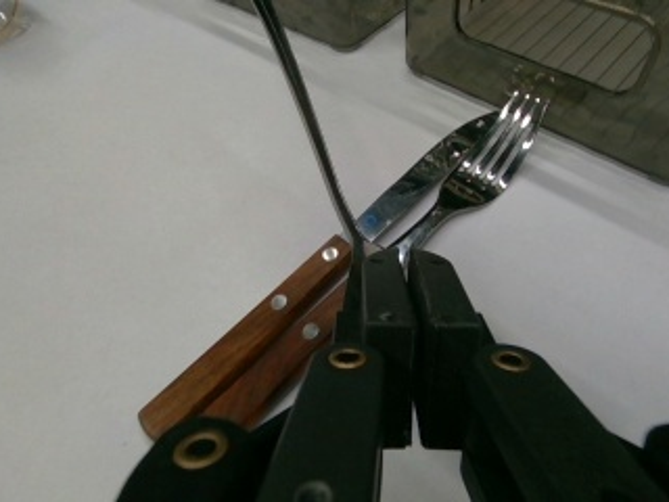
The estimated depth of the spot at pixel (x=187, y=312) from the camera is 19 centimetres.
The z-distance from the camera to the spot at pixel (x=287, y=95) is 26 centimetres.
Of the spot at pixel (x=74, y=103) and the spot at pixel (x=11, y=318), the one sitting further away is the spot at pixel (x=74, y=103).
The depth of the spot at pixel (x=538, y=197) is 19 centimetres.
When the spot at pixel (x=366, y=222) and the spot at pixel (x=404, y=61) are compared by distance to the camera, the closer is the spot at pixel (x=366, y=222).
